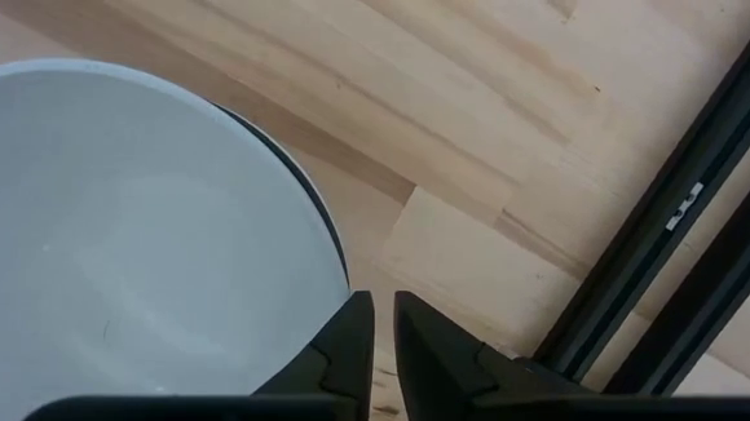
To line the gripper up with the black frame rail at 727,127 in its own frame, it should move 19.3 cm right and 3.2 cm up.
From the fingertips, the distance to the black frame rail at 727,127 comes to 23.9 cm.
